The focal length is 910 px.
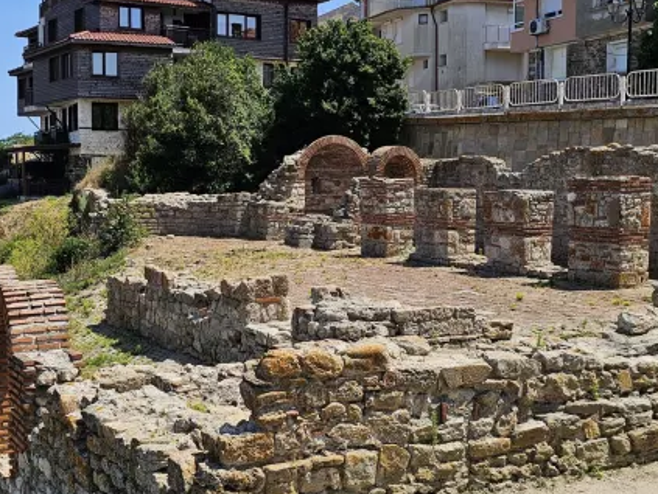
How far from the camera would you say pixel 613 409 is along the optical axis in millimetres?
8137

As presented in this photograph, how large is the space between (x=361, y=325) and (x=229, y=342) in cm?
286

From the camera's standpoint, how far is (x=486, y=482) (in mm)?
7457

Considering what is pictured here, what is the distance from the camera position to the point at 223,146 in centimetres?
3207

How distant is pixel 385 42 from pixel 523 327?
2385cm

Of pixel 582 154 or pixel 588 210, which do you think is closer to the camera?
pixel 588 210

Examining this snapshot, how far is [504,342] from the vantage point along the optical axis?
916cm

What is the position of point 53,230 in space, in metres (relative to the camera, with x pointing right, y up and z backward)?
(-8.82, 0.52, -28.20)

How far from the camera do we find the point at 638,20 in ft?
123

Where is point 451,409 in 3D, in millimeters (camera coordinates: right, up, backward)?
(933, -1258, -7268)

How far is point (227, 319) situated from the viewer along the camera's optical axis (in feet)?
38.5

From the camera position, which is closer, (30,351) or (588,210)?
(30,351)

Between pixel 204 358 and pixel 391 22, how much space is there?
3962 cm

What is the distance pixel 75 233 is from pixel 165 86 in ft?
27.2

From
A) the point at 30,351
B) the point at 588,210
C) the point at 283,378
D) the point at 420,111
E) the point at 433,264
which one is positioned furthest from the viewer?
the point at 420,111

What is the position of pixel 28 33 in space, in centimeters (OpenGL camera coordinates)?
(-1768, 1265, -5140)

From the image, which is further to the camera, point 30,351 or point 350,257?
point 350,257

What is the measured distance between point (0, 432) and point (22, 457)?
105cm

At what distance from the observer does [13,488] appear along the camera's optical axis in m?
9.40

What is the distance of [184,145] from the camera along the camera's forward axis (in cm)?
3154

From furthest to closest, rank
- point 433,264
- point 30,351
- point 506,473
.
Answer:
point 433,264
point 30,351
point 506,473

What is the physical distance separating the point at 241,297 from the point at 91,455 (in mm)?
4244

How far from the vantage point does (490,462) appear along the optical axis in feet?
24.5
